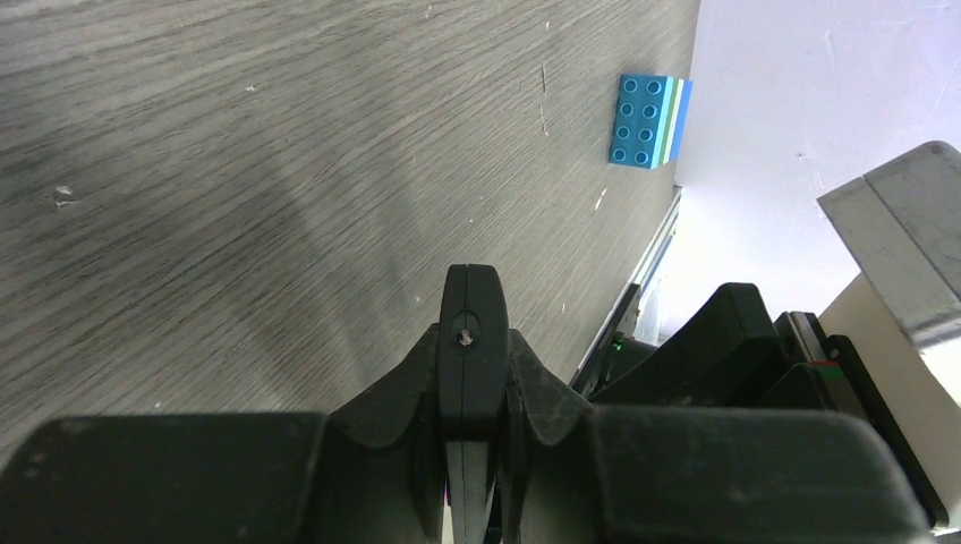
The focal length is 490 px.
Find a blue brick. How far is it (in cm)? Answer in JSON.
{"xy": [645, 90], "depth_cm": 34.2}
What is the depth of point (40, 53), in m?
0.08
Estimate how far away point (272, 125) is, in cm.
12.3
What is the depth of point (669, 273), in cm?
75.4
